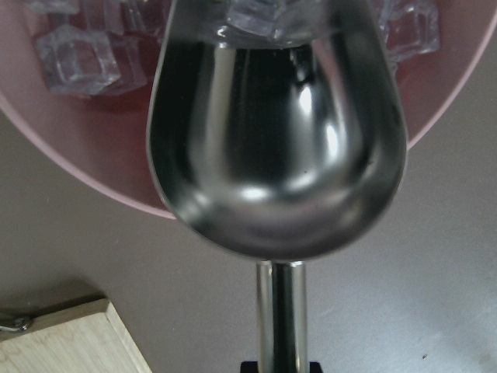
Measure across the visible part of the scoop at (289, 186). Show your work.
Actual span ≈ 8.8 cm
Endpoints: (157, 186), (397, 186)
Span in the image = 397 − 157 = 240 px
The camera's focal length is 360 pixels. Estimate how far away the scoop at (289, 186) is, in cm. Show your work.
Distance = focal length × actual span / span in the image = 360 × 8.8 / 240 = 13.2 cm
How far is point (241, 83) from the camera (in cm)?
14.0
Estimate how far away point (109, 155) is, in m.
0.159
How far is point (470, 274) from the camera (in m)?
0.349
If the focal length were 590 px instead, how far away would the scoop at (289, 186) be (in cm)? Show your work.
Distance = focal length × actual span / span in the image = 590 × 8.8 / 240 = 21.6 cm
